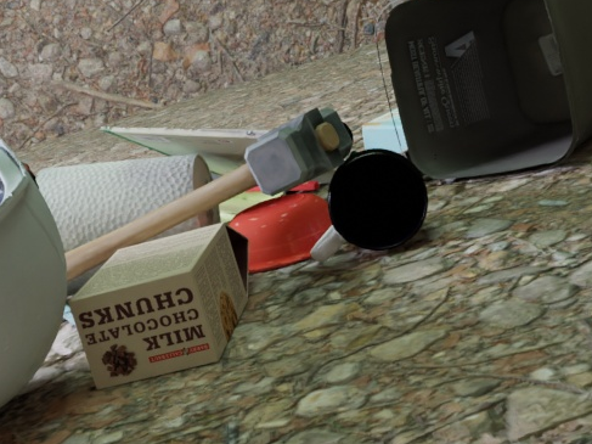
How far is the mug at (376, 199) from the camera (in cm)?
97.7
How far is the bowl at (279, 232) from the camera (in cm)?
105.5
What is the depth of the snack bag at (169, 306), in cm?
89.6
